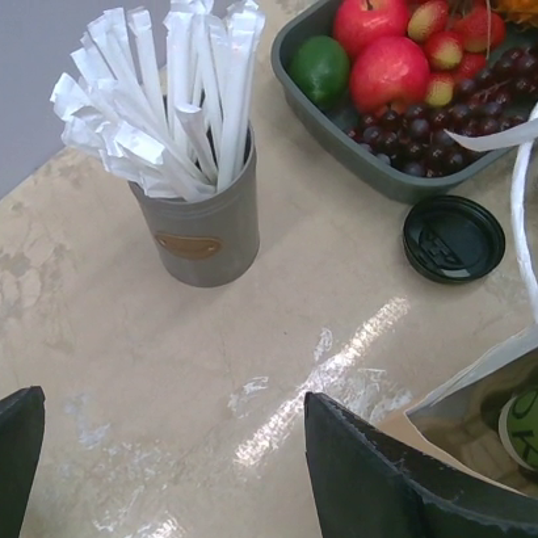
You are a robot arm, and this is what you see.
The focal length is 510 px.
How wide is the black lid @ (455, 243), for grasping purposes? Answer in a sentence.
The black lid @ (455, 243) is approximately 9.3 centimetres in width.
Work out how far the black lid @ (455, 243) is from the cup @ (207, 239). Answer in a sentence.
The direct distance between the black lid @ (455, 243) and the cup @ (207, 239) works out to 24.9 centimetres.
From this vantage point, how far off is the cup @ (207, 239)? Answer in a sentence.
The cup @ (207, 239) has a depth from the camera of 42.3 centimetres.
